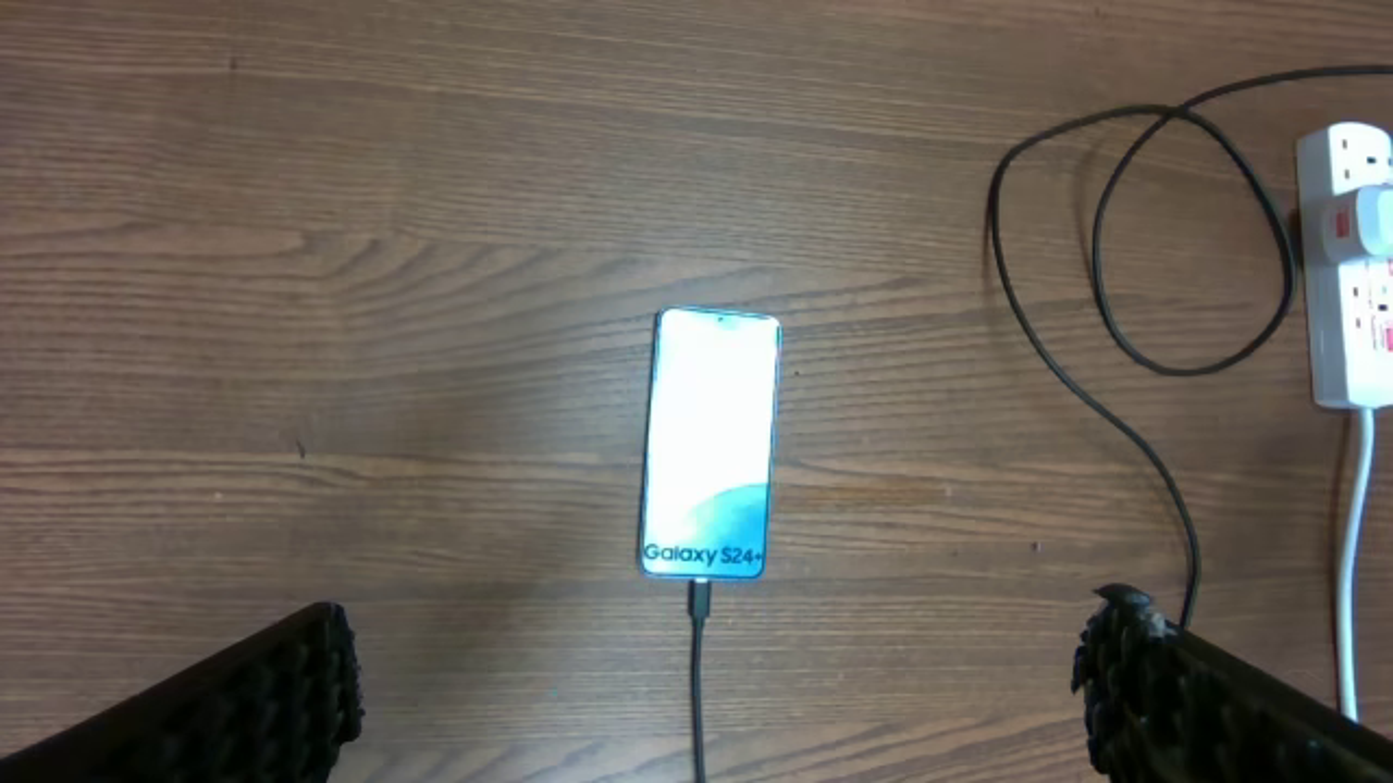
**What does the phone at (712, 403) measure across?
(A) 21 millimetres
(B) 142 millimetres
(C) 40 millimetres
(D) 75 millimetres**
(D)

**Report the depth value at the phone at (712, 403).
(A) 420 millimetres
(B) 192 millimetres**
(A)

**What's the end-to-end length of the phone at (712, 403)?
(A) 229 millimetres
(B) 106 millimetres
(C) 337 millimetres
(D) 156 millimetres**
(D)

